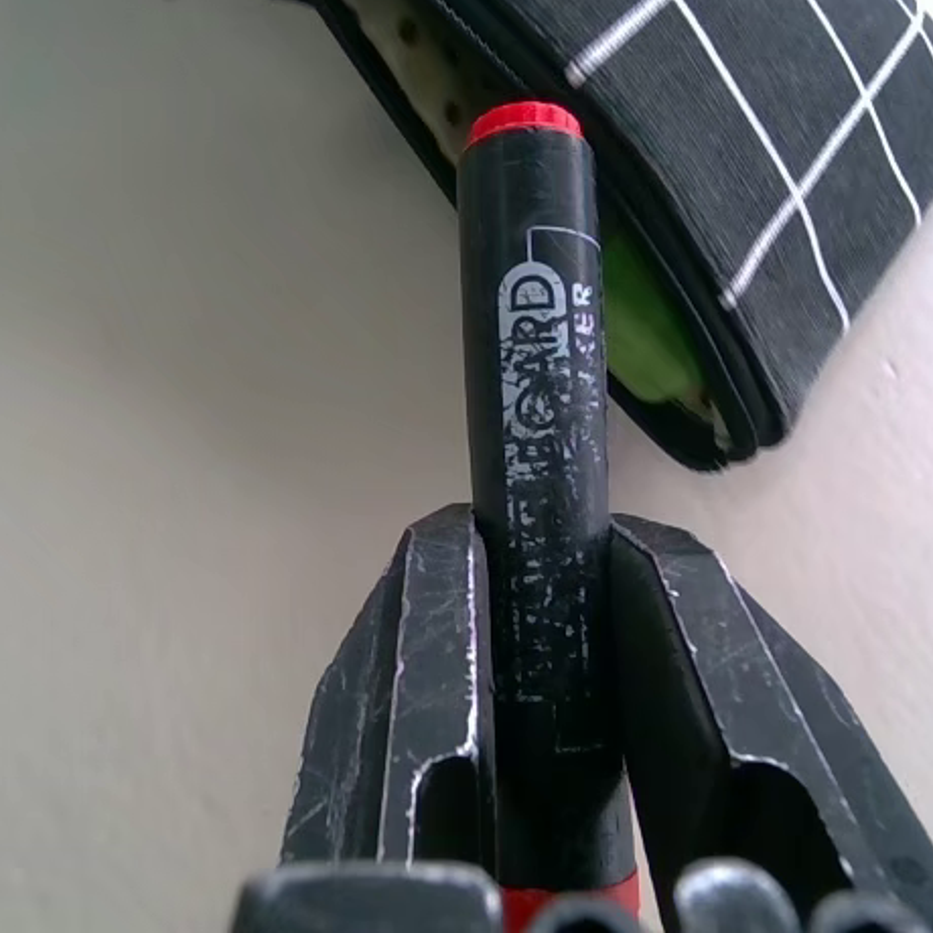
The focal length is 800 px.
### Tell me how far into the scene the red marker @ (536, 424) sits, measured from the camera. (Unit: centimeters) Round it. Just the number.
9

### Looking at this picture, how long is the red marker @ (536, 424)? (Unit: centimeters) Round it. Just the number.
9

